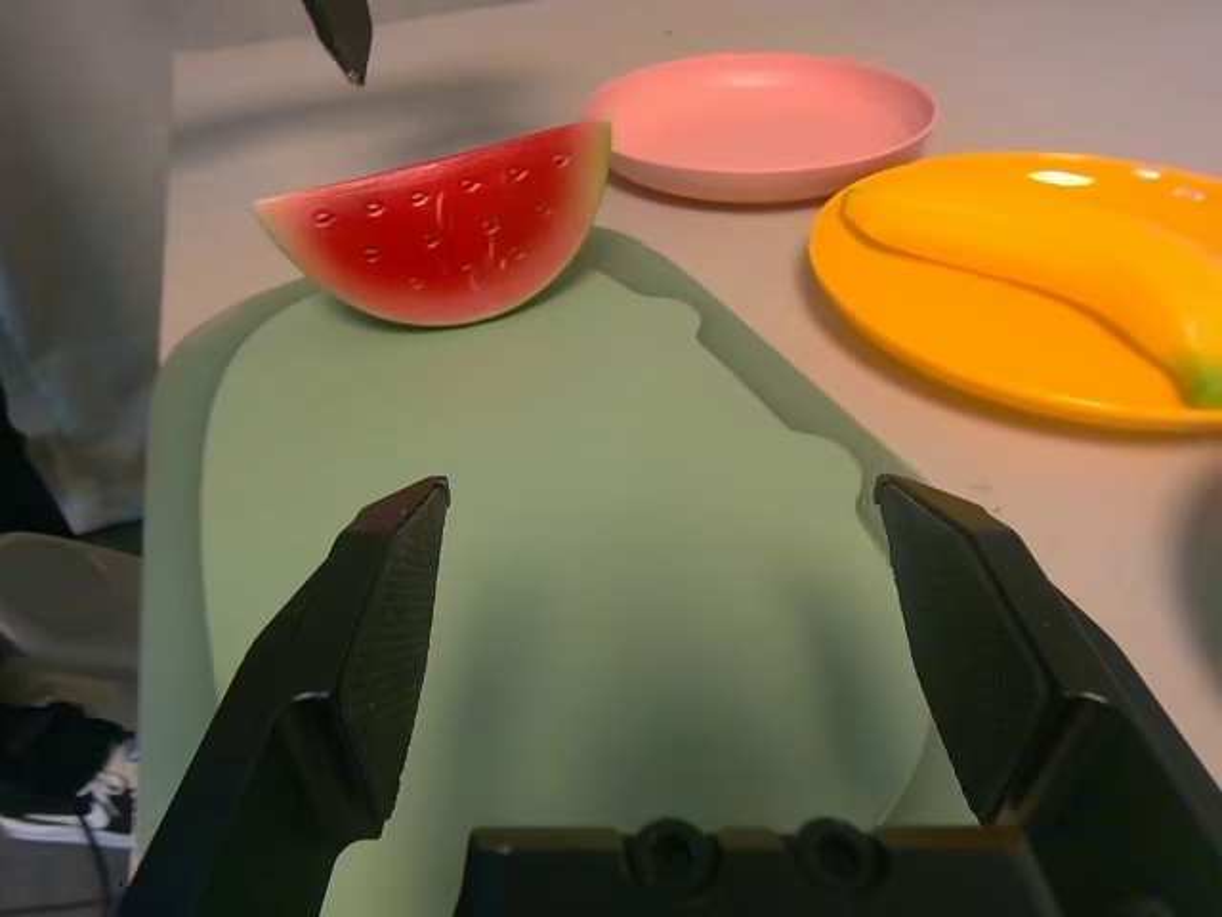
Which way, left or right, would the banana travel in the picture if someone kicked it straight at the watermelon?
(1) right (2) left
2
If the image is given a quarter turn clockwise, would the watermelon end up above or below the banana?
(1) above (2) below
1
